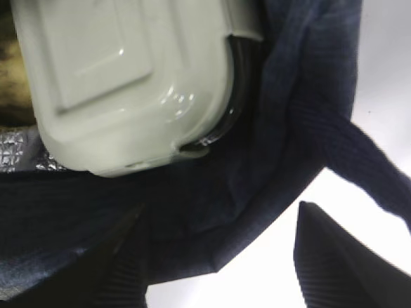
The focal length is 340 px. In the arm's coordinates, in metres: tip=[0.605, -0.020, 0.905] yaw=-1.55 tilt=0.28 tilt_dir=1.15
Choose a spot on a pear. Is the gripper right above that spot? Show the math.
Pear: at (9, 63)
Where the gripper would land: (238, 194)
Error right in the picture ~ -0.114 m
Error up in the picture ~ 0.051 m
Picture right, in the arm's axes = (cos(yaw), sin(yaw)) = (cos(-1.55), sin(-1.55)) = (0.021, -1.000)
Picture up, in the arm's axes = (-sin(yaw), cos(yaw)) = (1.000, 0.021)
Move = error right * picture right + error up * picture up = -0.114 * (0.021, -1.000) + 0.051 * (1.000, 0.021) = (0.049, 0.115) m
New position = tip + move = (0.605, -0.020) + (0.049, 0.115) = (0.654, 0.095) m
Length of the move = sqrt(0.049**2 + 0.115**2) = 0.125 m
Lined up (within 0.02 m)? 0.125 >= 0.02, so no
